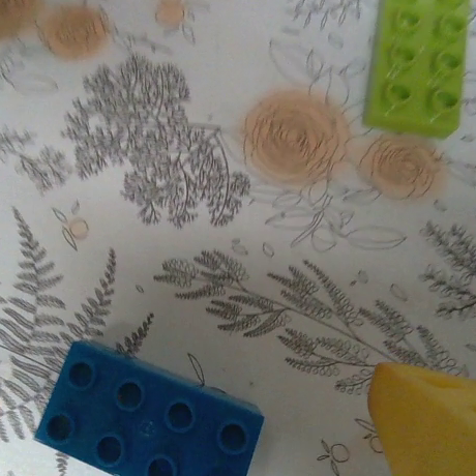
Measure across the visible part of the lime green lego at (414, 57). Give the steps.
Actual span ≈ 3.2 cm
Endpoints: (374, 54), (464, 62)
Span in pixels = √((464 - 374)² + (62 - 54)²) = 90 px
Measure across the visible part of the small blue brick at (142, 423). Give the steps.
Actual span ≈ 6.2 cm
Endpoints: (54, 389), (249, 465)
Span in pixels = √((249 - 54)² + (465 - 389)²) = 209 px
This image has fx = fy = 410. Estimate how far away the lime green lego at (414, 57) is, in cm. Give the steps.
Distance = focal length · actual span / span in pixels = 410 · 3.2 / 90 = 14.6 cm
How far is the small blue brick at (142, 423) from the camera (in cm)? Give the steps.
Distance = focal length · actual span / span in pixels = 410 · 6.2 / 209 = 12.2 cm
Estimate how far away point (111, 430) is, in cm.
11.9
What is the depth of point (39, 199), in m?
0.160
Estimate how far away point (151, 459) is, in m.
0.115
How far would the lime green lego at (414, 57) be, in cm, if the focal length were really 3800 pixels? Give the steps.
Distance = focal length · actual span / span in pixels = 3800 · 3.2 / 90 = 135.1 cm
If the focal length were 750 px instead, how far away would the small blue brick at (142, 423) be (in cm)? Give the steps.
Distance = focal length · actual span / span in pixels = 750 · 6.2 / 209 = 22.2 cm
